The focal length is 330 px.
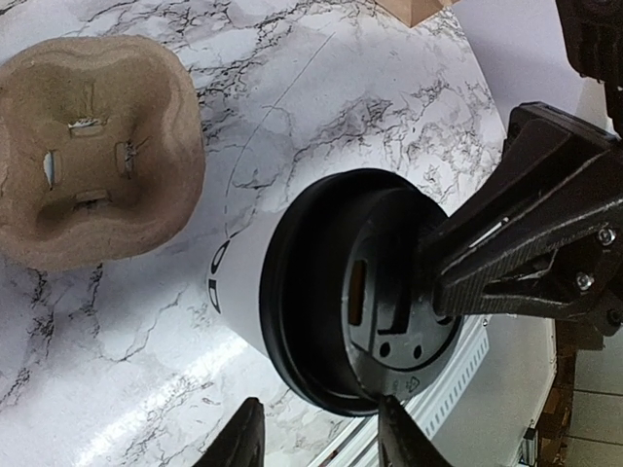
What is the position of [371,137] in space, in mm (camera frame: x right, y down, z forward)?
(46, -88, 272)

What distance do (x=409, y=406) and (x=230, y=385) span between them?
0.627 feet

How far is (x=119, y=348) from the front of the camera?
148 millimetres

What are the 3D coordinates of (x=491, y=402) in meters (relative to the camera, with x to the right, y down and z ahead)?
(0.260, 0.243, 0.404)

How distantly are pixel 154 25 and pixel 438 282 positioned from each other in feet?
0.718

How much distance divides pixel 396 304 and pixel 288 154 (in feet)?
0.499

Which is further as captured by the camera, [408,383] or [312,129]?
[312,129]

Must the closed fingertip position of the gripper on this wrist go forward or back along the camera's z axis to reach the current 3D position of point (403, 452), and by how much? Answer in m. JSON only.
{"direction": "back", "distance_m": 0.030}

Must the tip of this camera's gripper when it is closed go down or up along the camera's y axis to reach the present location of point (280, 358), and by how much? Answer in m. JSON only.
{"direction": "up", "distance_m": 0.020}

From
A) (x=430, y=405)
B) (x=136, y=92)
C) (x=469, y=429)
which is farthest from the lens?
(x=469, y=429)

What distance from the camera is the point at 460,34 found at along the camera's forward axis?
1.393 feet

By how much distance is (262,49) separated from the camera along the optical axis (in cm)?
21.2

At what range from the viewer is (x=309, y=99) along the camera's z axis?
0.234 meters

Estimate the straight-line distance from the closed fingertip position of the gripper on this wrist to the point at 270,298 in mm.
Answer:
40

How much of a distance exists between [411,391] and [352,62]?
0.880 ft

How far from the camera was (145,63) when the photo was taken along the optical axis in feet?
0.420

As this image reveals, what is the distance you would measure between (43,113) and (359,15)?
294mm

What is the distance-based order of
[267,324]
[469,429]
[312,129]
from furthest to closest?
[469,429], [312,129], [267,324]

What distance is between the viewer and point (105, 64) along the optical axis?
11.5cm

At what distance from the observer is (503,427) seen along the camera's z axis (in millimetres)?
446

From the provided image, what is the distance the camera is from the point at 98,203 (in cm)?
14.4

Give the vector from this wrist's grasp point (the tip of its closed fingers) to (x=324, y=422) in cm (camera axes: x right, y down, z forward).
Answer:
(0.4, 8.6, 13.1)

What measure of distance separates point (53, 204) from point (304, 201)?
13.5 centimetres

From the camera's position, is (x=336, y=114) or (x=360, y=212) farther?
(x=336, y=114)

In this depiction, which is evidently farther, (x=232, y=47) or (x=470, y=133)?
(x=470, y=133)

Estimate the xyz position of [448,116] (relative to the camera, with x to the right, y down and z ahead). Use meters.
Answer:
(0.158, -0.149, 0.357)

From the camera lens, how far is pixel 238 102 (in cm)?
19.9
